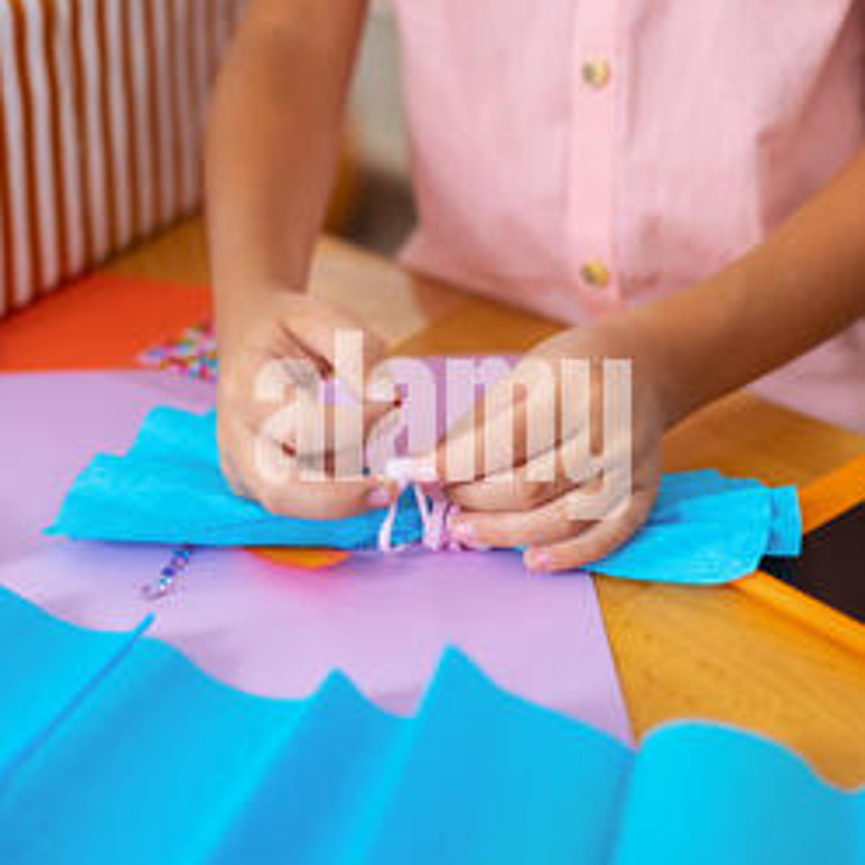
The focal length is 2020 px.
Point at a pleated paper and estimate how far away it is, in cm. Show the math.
Position in the image: (214, 514)
Endpoints: (74, 486), (800, 535)
Span in the image = sqrt((800 - 74)^2 + (535 - 486)^2) = 728 px
Physical span: about 26.8 cm
Depth = focal length * physical span / span in the image = 2020 * 26.8 / 728 = 74.4 cm
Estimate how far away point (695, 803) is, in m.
0.594
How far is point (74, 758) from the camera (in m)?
0.629
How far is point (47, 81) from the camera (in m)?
0.927
